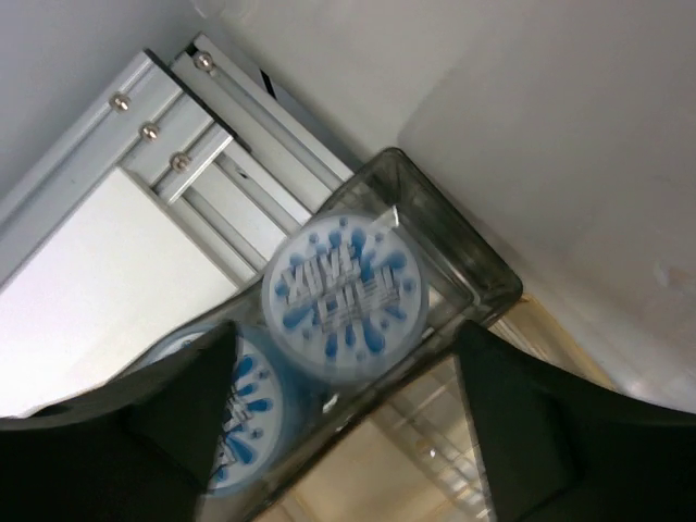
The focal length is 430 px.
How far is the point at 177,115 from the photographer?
27.3 centimetres

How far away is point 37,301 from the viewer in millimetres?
254

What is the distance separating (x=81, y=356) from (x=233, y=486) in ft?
0.496

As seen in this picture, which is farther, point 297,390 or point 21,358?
point 21,358

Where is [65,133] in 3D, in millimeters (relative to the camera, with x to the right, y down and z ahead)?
(-192, -88, 280)

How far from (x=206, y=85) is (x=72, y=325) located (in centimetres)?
18.2

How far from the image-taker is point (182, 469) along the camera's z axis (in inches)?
3.74

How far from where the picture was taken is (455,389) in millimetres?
230

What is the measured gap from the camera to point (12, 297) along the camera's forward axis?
256mm

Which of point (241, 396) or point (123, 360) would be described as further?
point (123, 360)

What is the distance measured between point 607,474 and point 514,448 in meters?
0.036

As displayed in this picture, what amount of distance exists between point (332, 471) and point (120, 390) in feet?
0.555

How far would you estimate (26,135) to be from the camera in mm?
272

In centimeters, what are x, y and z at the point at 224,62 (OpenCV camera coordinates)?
(-9.4, -14.6, 30.5)

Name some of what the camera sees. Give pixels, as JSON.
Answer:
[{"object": "clear box", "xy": [488, 285]}]

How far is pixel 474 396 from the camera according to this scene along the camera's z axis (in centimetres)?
12.5

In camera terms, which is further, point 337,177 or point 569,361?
point 337,177

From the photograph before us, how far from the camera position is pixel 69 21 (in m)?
0.243
